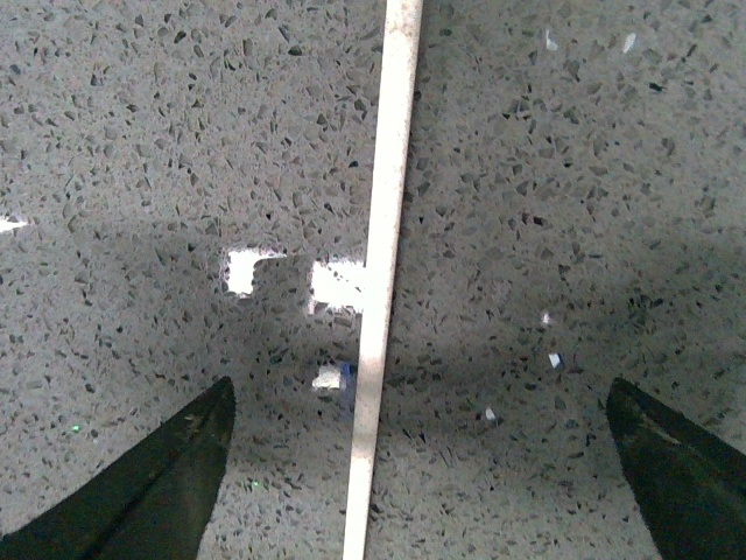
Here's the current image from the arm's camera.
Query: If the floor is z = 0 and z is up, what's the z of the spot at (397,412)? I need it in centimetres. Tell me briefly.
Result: Measured up from the floor, the spot at (397,412) is at 0.0 centimetres.
